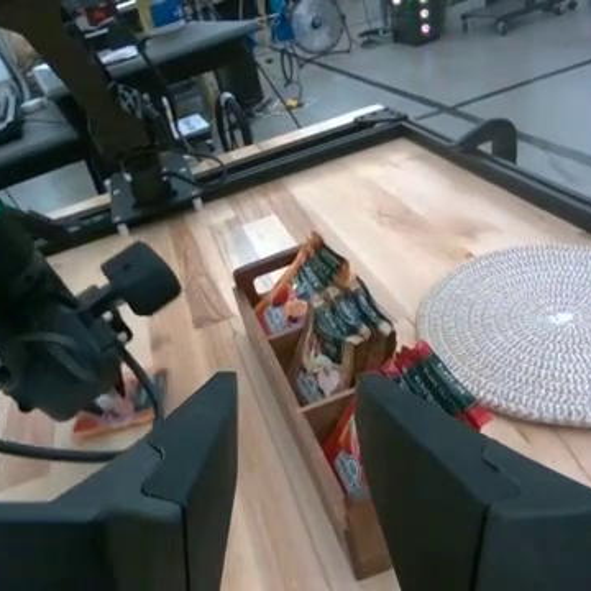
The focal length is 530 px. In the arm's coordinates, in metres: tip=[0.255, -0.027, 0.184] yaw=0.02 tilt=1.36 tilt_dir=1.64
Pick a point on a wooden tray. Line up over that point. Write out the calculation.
Wooden tray: pixel (312, 419)
Spot straight below the gripper: below the picture
Gap right in the picture ≈ -0.005 m
Gap up in the picture ≈ 0.144 m
Picture right, in the arm's axes = (cos(yaw), sin(yaw)) = (cos(0.02), sin(0.02)) = (1.000, 0.020)
Picture up, in the arm's axes = (-sin(yaw), cos(yaw)) = (-0.020, 1.000)
Move = gap right * picture right + gap up * picture up = -0.005 * (1.000, 0.020) + 0.144 * (-0.020, 1.000) = (-0.008, 0.144) m
New position = tip + move = (0.255, -0.027) + (-0.008, 0.144) = (0.247, 0.117) m
Length of the move = sqrt((-0.008)^2 + 0.144^2) = 0.144 m
Already lined up (within 0.02 m)? 0.144 >= 0.02, so no
